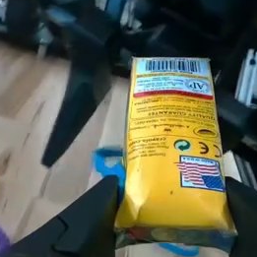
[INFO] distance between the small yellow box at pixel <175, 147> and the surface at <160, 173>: 12 millimeters.
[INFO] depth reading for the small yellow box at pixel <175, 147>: 103 millimeters.
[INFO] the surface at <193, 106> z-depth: 116 millimeters.
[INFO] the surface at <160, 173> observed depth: 95 millimeters.
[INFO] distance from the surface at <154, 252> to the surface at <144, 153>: 191 millimeters.
